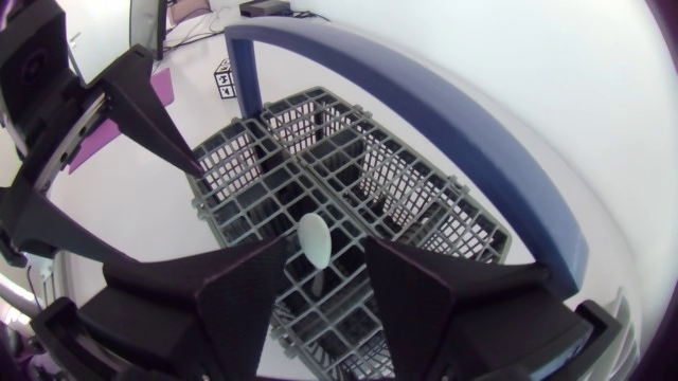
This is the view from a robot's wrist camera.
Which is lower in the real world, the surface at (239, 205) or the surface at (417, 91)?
surface at (239, 205)
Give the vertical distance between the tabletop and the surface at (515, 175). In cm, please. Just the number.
21.4
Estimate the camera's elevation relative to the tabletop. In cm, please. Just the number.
24.9
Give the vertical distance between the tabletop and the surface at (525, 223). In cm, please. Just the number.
20.9
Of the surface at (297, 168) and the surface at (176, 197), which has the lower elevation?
surface at (176, 197)
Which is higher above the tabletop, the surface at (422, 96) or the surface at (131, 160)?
surface at (422, 96)
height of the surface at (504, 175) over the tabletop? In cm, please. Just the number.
21.3
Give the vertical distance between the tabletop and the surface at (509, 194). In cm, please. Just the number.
21.1
